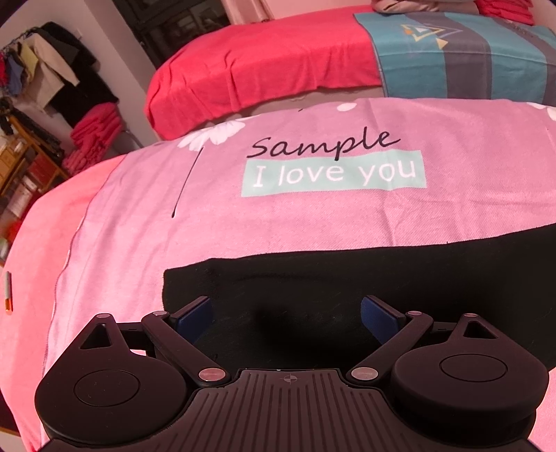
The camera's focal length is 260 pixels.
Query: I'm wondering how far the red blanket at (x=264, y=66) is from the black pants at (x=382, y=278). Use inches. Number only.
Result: 27.1
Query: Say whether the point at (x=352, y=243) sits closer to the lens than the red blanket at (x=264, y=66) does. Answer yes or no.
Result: Yes.
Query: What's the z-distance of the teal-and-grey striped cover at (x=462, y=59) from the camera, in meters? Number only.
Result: 0.473
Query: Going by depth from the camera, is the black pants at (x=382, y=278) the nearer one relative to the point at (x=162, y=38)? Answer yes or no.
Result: Yes.
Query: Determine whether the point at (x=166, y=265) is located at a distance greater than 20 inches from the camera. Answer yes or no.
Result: No.
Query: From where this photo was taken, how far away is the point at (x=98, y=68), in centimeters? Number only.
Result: 115.1
